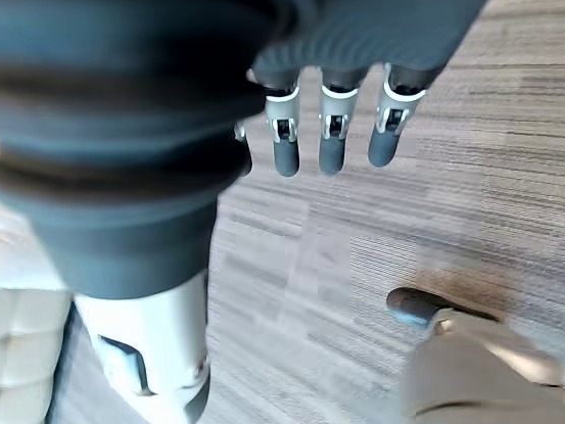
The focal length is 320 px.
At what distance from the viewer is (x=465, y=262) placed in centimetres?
55.5

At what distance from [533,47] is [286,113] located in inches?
24.34

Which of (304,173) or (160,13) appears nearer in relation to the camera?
(160,13)

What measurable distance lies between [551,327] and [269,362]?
0.523m

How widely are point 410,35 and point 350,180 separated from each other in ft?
2.029

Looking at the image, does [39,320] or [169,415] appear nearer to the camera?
[169,415]

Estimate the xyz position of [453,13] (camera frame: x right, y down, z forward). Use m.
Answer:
(0.033, -0.038, 0.067)

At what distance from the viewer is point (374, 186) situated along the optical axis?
0.652 meters

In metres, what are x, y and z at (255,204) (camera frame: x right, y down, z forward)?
(-0.066, -0.017, 0.804)

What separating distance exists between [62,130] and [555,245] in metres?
0.641

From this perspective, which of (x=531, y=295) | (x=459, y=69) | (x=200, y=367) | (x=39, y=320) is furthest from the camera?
(x=39, y=320)

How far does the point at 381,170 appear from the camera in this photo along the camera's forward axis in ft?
2.132

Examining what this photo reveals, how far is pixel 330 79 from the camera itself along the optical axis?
0.120 metres

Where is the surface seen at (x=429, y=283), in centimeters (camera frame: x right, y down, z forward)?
(26.1, 12.8, 57.7)

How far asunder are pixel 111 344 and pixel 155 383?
0.078 ft

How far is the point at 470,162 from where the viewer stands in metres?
0.574

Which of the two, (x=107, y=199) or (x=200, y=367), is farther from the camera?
(x=200, y=367)

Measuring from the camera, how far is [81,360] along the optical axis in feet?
3.677

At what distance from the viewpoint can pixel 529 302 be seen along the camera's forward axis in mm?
507

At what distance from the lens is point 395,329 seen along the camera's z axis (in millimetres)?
594

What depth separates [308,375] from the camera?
67.1 cm

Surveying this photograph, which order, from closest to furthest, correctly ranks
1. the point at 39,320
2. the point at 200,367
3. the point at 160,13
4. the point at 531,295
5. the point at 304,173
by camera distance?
the point at 160,13 < the point at 200,367 < the point at 531,295 < the point at 304,173 < the point at 39,320

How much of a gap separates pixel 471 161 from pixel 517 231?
0.135m
